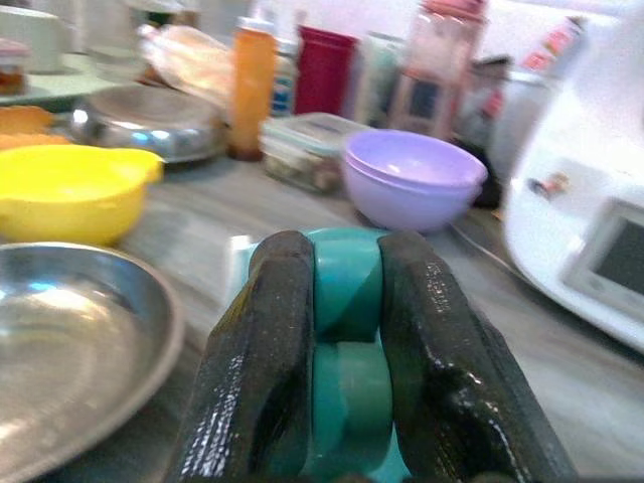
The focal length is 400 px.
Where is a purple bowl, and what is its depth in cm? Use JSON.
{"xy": [396, 156], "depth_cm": 47.4}
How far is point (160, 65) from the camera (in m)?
0.535
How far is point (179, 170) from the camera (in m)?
0.482
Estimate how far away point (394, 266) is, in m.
0.080
